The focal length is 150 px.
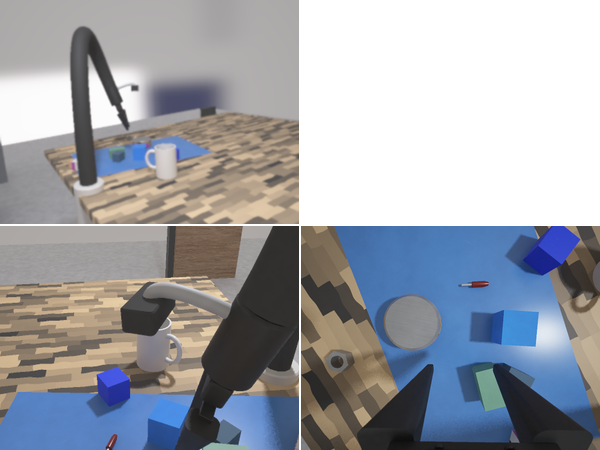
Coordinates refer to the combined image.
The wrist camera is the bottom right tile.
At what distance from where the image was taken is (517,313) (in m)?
0.204

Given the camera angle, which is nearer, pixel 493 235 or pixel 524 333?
pixel 524 333

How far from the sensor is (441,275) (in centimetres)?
24.8

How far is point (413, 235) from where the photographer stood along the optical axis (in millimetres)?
244

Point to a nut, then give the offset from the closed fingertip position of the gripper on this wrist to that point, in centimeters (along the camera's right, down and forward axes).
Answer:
[336, 362], offset (-20.5, 1.1, 9.2)

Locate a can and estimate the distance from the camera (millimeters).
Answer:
[412,322], 216 millimeters

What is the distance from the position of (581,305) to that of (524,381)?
0.559ft

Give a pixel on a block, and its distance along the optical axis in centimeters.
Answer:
[487,387], 22.3 centimeters

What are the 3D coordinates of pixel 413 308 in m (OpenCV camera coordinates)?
(-0.055, -0.043, 0.215)

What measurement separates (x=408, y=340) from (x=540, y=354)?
224mm

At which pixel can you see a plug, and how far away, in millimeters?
(476, 284), 240 millimeters

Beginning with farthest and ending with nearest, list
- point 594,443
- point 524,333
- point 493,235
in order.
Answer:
point 594,443
point 493,235
point 524,333

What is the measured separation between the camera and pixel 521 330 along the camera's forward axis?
206mm

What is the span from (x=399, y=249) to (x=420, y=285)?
0.067 m

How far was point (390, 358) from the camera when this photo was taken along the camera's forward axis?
254mm

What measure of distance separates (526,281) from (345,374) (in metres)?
0.350

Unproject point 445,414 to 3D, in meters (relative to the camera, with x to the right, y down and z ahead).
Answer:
(-0.009, 0.135, 0.261)

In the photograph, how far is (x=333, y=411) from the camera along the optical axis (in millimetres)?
257

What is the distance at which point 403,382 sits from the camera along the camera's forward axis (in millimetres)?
256

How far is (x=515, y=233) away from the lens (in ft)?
0.807

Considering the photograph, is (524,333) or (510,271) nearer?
(524,333)
